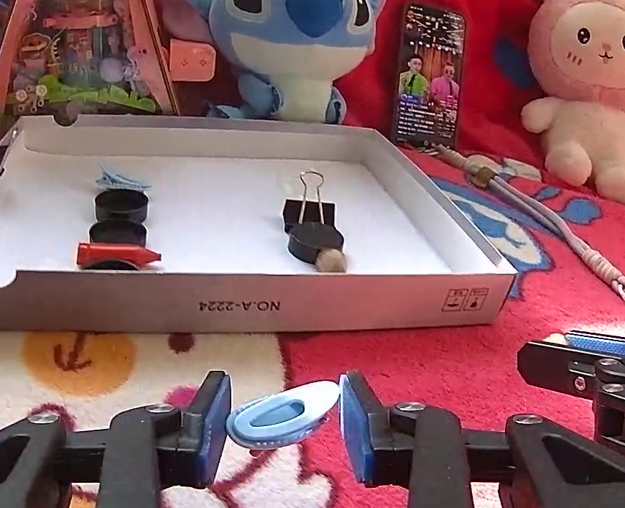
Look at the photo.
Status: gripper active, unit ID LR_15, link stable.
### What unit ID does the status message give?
LR_15

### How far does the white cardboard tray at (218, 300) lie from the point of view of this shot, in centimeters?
Along the camera's viewing axis, the white cardboard tray at (218, 300) is 23.5 cm out.

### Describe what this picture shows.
A black gripper holds a small light blue oval item in front of a shallow white box with small objects in it, with plush toys and a phone behind, all on a colourful blanket.

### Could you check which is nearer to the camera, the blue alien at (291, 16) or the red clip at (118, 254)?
Between the blue alien at (291, 16) and the red clip at (118, 254), the lens is nearest to the red clip.

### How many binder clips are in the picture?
There is one binder clip.

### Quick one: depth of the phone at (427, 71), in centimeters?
The phone at (427, 71) is at a depth of 55.0 cm.

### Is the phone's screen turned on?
Yes, it's on.

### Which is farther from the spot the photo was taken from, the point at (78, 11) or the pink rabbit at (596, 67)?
Measured from the camera, the farther of the point at (78, 11) and the pink rabbit at (596, 67) is the pink rabbit.

